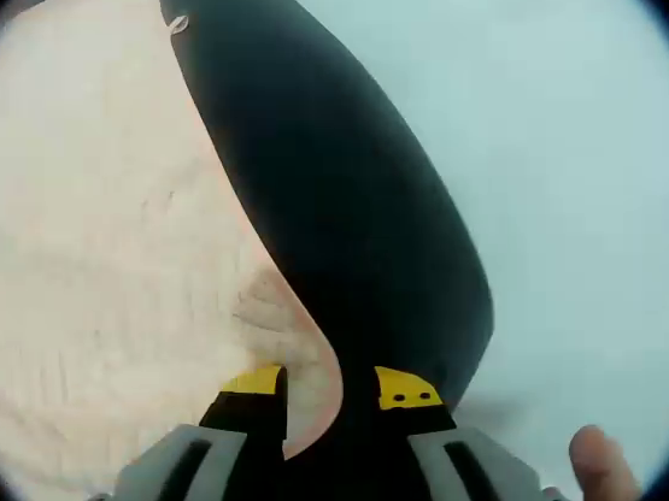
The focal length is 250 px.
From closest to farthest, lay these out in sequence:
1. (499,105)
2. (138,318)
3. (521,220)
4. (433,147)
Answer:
(138,318) < (499,105) < (521,220) < (433,147)

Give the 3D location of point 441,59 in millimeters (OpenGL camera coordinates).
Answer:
(131, 233, -225)

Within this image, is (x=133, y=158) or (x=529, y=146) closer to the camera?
(x=133, y=158)

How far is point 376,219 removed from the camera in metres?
0.186

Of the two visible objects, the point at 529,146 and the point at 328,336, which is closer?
the point at 328,336

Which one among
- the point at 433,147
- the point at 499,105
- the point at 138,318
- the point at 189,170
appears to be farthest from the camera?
the point at 433,147

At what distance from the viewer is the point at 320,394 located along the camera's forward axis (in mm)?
117

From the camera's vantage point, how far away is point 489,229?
0.270 meters

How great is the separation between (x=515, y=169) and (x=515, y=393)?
0.341m

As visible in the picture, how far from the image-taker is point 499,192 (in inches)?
9.70

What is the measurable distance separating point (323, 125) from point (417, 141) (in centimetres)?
16.0

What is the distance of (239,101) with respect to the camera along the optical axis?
14.9 cm

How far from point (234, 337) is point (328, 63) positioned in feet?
0.965

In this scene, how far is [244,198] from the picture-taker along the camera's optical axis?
13.2cm

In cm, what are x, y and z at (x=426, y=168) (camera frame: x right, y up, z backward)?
(10.8, 9.7, -27.6)

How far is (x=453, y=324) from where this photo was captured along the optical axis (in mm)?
201

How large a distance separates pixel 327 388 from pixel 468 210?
0.267 metres

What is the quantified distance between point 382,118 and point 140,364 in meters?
0.297

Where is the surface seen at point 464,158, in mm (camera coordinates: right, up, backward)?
(156, 111, -263)

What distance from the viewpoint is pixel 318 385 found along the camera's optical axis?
0.388ft

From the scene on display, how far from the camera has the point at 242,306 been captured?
0.115 metres

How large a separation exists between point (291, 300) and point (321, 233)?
0.046 meters

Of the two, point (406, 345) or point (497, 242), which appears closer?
point (406, 345)
